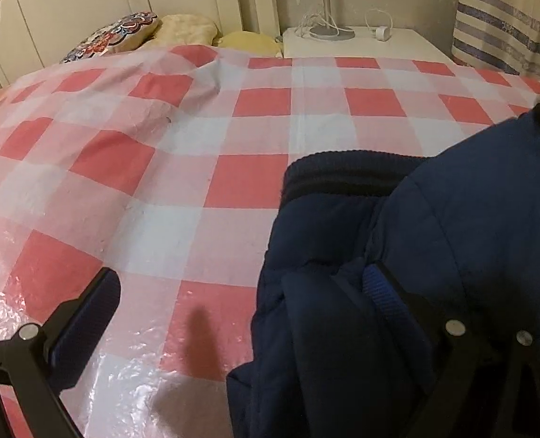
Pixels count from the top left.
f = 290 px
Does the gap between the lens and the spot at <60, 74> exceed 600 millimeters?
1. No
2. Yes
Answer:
1
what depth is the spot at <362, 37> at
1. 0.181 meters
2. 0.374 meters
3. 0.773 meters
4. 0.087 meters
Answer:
3
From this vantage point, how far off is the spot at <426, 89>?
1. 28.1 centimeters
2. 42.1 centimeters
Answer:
1
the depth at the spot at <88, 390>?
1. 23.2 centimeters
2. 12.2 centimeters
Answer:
2
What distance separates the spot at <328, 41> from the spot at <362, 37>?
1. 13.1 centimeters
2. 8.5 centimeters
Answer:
1
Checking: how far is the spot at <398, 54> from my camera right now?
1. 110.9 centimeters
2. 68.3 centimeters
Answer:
2
